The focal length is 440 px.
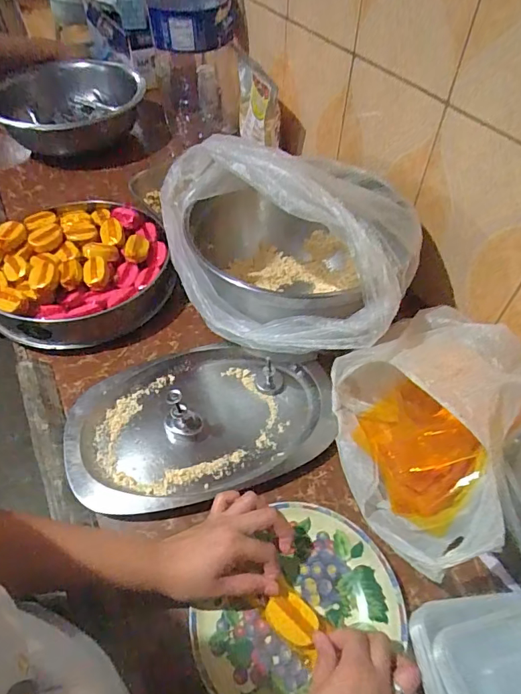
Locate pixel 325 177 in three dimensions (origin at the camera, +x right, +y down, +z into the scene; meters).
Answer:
(0.090, -0.234, 0.610)

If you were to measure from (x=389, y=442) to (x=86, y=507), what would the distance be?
0.37 m

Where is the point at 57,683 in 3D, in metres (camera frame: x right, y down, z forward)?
(-0.117, 0.194, 0.244)

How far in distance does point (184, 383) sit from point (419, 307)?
0.35 meters

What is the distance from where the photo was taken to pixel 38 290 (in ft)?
2.09

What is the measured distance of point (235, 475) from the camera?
53.6 cm

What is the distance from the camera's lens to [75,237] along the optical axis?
73.0cm

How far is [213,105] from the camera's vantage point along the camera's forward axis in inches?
43.34

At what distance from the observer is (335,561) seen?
0.47 m

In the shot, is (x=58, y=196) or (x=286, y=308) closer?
(x=286, y=308)

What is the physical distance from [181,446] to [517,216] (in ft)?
1.66

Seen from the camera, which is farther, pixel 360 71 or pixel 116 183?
pixel 116 183

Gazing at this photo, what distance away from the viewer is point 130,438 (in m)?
0.57

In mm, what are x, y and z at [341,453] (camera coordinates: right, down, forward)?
(99, 131, 537)

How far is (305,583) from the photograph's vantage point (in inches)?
18.09

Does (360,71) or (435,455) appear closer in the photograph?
(435,455)

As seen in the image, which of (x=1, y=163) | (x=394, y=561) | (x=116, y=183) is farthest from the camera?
(x=1, y=163)

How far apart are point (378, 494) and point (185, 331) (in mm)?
371

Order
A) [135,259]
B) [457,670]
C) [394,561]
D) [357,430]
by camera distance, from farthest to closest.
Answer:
[135,259], [357,430], [394,561], [457,670]

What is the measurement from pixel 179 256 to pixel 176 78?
2.736 feet

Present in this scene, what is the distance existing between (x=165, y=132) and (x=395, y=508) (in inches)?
42.43

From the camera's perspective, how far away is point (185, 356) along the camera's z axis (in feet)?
2.13

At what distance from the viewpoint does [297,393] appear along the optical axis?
61.4cm
